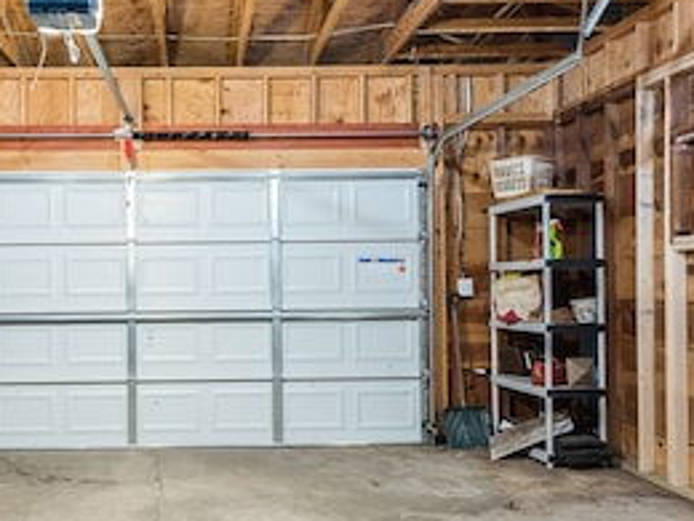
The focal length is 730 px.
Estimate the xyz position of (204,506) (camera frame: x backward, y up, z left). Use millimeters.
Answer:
(-4393, -1511, 897)

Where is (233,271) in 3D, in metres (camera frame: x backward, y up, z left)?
(-6.29, -0.10, 1.02)

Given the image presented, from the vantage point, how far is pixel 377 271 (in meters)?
6.55

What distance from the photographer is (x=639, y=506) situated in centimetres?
481

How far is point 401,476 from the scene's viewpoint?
210 inches

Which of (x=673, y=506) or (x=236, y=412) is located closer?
(x=673, y=506)

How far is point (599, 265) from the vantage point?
5.89 meters

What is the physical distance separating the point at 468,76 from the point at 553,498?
3.67m

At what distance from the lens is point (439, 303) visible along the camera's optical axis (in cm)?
667

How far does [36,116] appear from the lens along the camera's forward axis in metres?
6.03

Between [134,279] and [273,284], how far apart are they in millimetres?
1199

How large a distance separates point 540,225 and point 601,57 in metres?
1.37

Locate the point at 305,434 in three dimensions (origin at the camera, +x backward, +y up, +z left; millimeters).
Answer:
(-6339, -1498, 402)

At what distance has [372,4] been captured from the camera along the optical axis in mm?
6883

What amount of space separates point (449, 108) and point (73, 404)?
419cm

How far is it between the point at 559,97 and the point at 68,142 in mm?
4189

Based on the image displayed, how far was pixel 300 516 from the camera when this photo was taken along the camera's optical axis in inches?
168

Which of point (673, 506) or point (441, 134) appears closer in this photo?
point (673, 506)

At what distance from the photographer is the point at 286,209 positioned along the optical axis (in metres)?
6.39

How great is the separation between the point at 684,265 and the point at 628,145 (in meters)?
1.07
